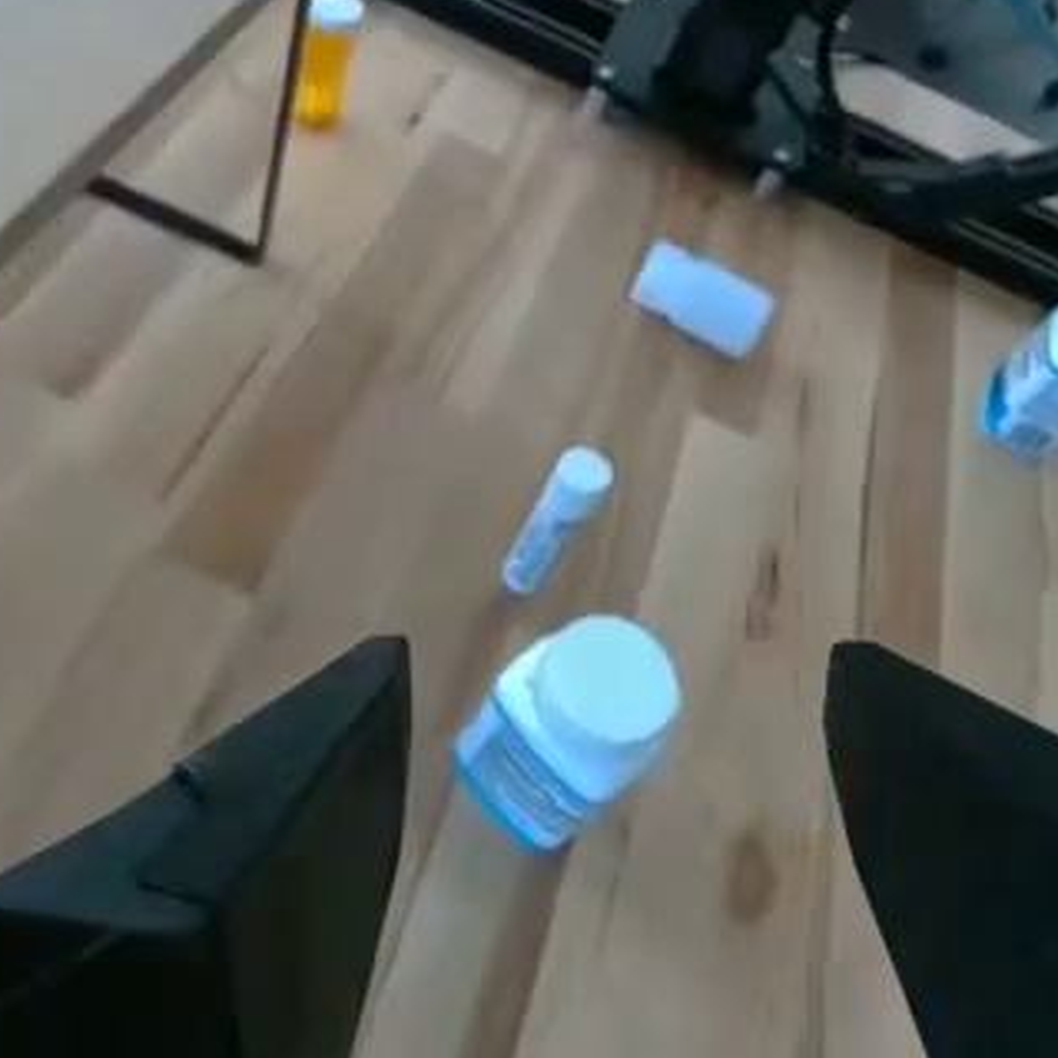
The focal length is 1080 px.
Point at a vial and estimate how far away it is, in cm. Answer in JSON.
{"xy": [582, 479], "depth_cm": 35.8}
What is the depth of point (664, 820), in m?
0.38
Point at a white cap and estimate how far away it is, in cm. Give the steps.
Location: (605, 674)
Opposite edges: (535, 684), (678, 684)
Span in pixels = 678 - 535 = 143 px
Real span ≈ 4.1 cm
Depth = focal length * real span / span in pixels = 1080 * 4.1 / 143 = 31.0 cm
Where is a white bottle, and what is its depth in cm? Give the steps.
Location: (558, 744)
Opposite edges: (513, 660), (625, 787)
Span in pixels = sqrt((625 - 513)^2 + (787 - 660)^2) = 169 px
Real span ≈ 4.9 cm
Depth = focal length * real span / span in pixels = 1080 * 4.9 / 169 = 31.3 cm
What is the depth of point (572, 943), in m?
0.34
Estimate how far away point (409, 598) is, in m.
0.40
